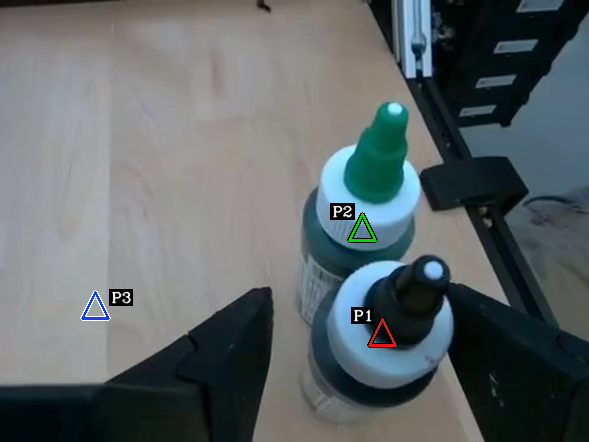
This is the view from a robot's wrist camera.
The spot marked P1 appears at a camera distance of 76mm.
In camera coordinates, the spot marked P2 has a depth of 97mm.
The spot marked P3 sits 179mm from the camera.
